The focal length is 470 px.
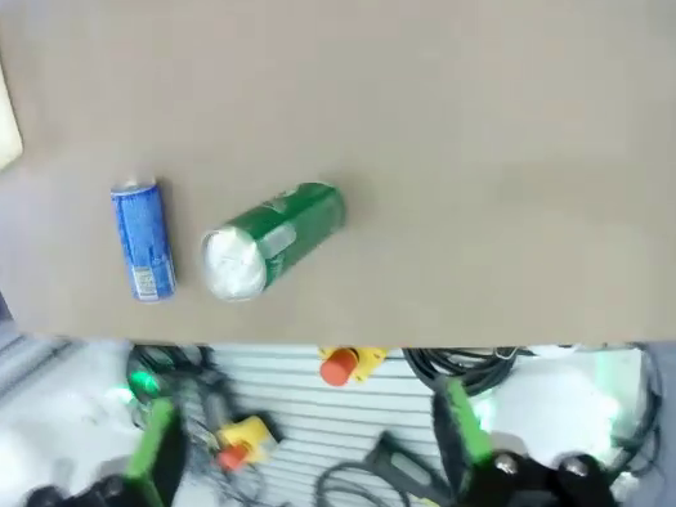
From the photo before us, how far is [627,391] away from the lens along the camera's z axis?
1.506 feet

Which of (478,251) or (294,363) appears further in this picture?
(294,363)

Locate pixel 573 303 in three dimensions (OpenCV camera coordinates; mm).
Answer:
(188, 38, 337)

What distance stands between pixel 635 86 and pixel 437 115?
149mm

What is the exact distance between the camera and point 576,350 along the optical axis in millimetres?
477

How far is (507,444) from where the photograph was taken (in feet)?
0.34

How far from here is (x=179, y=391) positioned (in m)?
0.83

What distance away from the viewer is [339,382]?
1.737 ft

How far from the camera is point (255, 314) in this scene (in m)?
0.49

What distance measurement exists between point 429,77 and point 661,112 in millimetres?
171

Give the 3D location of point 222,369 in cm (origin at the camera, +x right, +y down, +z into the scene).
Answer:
(-20.4, 20.6, 78.6)

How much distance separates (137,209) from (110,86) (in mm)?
152

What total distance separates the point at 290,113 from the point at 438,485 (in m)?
0.57

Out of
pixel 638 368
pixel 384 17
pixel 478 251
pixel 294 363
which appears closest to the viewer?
pixel 384 17

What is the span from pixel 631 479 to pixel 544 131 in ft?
1.42

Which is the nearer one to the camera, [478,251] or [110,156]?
[478,251]

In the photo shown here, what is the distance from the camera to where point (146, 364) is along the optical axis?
2.700 ft

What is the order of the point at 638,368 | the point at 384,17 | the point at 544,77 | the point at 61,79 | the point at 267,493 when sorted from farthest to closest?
1. the point at 267,493
2. the point at 61,79
3. the point at 638,368
4. the point at 384,17
5. the point at 544,77

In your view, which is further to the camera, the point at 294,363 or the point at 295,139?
the point at 294,363

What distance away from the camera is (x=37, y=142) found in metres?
0.56

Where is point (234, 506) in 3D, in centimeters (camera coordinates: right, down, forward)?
(-24.8, 61.9, 100.0)

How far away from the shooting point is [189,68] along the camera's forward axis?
405 mm

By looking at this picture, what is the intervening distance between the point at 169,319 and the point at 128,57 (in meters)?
0.33
